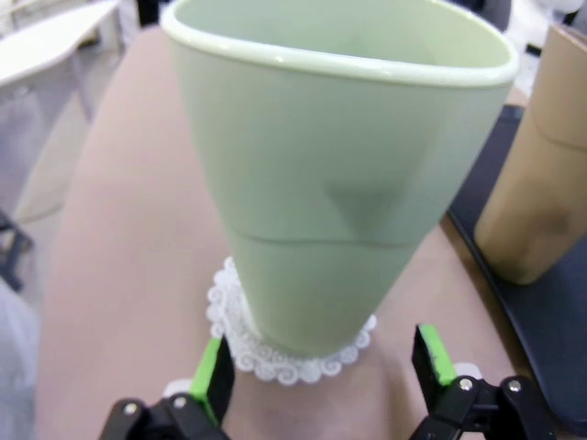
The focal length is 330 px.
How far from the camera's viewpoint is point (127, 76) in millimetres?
373

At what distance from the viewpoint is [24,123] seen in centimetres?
181.0

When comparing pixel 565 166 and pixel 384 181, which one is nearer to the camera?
pixel 384 181

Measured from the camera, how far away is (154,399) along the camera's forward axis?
14.6 cm

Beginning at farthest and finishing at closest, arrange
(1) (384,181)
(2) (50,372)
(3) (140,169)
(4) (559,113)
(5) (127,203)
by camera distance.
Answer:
1. (3) (140,169)
2. (5) (127,203)
3. (2) (50,372)
4. (4) (559,113)
5. (1) (384,181)

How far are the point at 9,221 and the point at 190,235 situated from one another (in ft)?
4.645

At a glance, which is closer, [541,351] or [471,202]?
[541,351]

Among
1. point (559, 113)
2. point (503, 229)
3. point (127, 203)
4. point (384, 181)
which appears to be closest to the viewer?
point (384, 181)

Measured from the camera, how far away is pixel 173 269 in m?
0.196

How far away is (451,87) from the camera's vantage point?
0.049 m

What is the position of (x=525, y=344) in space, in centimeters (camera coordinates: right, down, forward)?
(14.1, 7.3, 16.3)

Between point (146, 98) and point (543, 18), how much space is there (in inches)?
29.19

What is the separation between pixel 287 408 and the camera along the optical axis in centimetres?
14.9

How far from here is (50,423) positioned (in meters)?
0.126

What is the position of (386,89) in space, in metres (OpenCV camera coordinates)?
(0.015, -0.022, 0.049)

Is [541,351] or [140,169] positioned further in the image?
[140,169]

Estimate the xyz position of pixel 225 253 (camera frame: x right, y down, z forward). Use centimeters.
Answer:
(-4.4, 1.7, 20.6)

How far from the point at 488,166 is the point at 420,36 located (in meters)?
0.225

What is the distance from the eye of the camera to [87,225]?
0.215 meters

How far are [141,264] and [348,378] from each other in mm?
142

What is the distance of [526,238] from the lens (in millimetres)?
169
